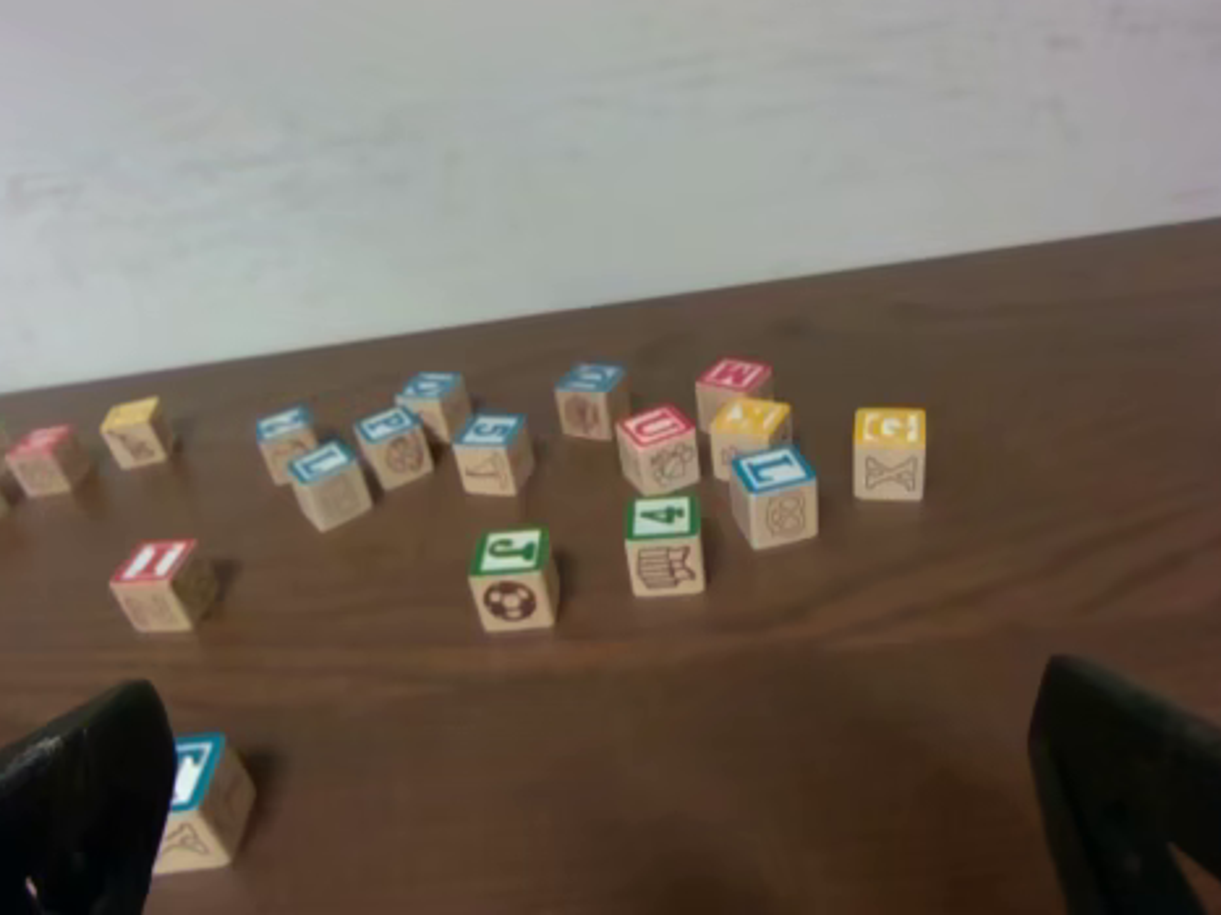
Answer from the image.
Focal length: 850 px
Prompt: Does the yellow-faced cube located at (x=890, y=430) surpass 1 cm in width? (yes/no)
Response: Yes.

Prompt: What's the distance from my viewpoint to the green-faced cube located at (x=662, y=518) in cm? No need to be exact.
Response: The green-faced cube located at (x=662, y=518) sits about 35 cm away.

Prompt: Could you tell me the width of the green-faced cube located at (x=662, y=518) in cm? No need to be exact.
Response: About 3 cm across.

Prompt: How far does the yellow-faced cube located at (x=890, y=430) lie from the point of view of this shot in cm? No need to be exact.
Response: Roughly 38 cm.

